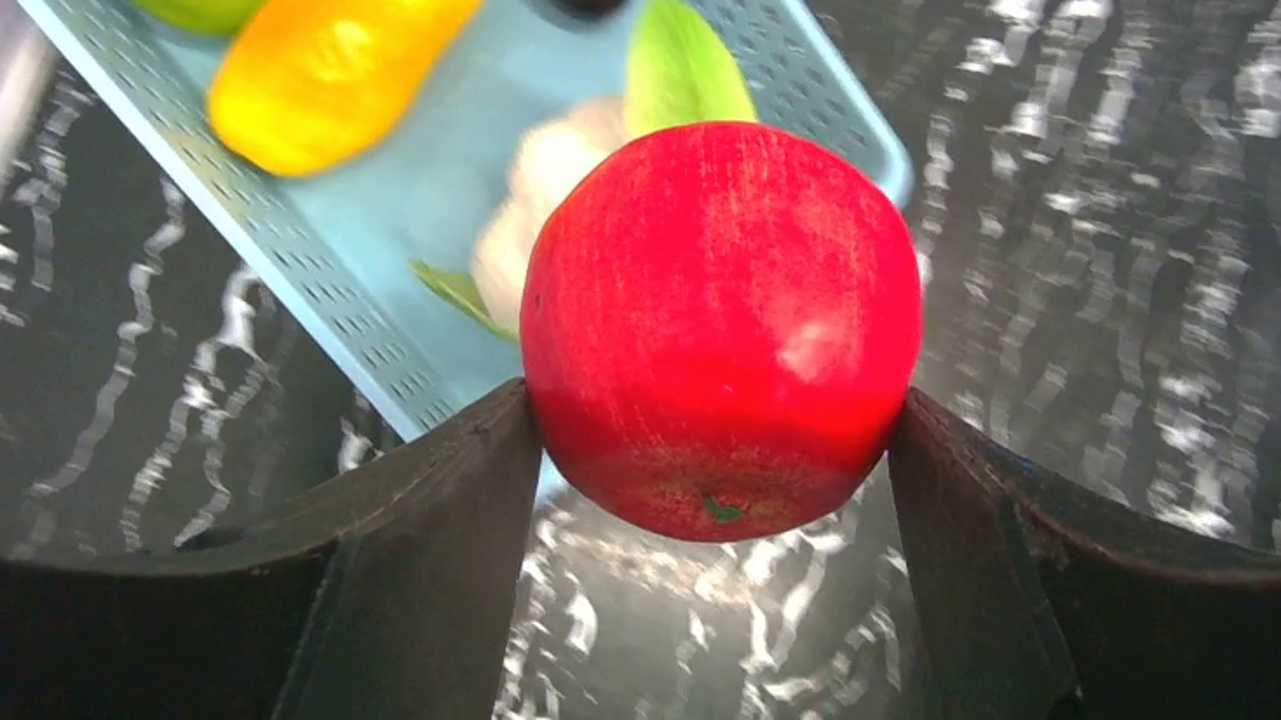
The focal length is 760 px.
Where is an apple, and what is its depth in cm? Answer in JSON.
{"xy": [720, 314], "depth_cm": 11.2}
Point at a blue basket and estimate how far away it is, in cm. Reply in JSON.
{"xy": [325, 232], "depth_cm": 31.7}
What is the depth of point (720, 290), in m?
0.11
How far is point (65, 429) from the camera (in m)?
0.30
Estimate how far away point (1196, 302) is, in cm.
43.1
